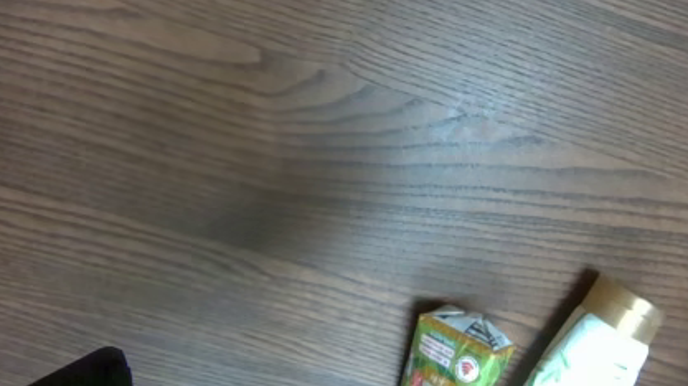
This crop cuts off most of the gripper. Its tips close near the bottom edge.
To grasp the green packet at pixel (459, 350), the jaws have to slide right.
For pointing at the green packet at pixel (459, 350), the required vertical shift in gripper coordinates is down.
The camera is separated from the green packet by 0.315 m.
